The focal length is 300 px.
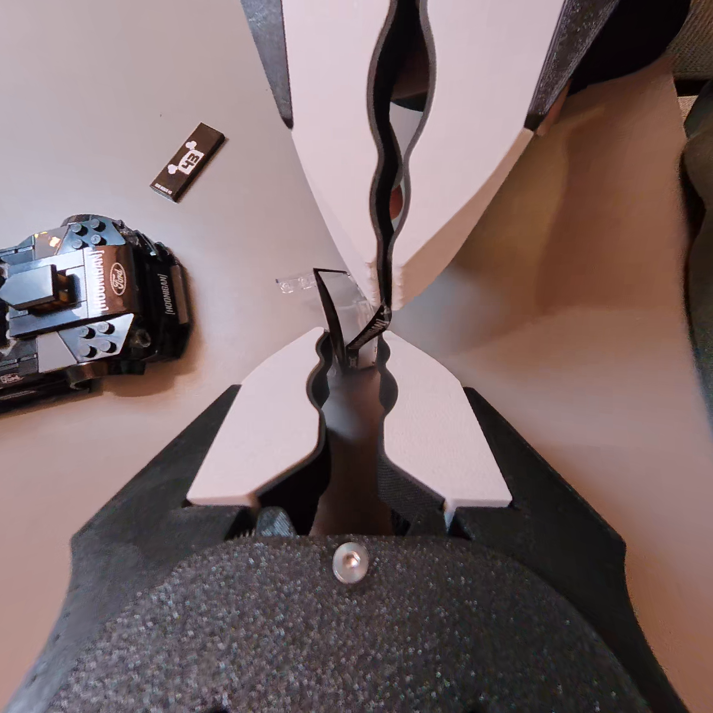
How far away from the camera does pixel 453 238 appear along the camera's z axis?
8.3cm

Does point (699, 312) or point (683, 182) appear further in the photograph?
point (683, 182)

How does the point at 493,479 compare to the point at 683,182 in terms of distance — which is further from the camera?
the point at 683,182

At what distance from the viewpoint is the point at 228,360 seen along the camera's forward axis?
147 mm

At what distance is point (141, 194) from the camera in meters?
0.166

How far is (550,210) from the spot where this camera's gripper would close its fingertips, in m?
0.125

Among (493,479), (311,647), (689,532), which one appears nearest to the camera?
(311,647)

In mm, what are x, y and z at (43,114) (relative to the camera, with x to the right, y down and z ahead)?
(-186, -143, 178)

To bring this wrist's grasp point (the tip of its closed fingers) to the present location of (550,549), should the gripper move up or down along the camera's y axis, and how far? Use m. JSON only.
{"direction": "down", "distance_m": 0.045}

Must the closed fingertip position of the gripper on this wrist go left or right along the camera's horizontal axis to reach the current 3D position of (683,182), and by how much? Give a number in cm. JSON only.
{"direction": "right", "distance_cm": 17.5}

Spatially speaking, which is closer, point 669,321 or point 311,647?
point 311,647

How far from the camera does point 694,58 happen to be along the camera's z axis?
8.34 inches

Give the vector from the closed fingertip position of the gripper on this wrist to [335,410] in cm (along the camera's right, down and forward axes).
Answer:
(-0.9, 3.5, -0.2)

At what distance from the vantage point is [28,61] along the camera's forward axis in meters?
0.186

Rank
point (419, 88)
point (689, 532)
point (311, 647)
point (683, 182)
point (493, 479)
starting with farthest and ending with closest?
point (683, 182) > point (689, 532) > point (419, 88) > point (493, 479) > point (311, 647)

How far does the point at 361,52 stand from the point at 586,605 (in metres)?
0.117

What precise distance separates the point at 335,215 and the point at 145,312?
4.05 inches

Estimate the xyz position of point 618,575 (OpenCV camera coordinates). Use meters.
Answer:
(0.045, 0.038, 0.052)

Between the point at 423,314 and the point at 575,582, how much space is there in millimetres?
115

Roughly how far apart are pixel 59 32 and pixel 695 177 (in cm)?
37.7

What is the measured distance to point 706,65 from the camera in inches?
8.48

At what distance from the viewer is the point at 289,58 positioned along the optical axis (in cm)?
7.3

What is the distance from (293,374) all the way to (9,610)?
0.166 metres

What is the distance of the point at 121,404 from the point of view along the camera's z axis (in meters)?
0.144

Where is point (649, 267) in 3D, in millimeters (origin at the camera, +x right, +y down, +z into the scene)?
(148, -45, 151)

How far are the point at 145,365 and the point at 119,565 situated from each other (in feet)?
0.351

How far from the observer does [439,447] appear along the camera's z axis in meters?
0.074
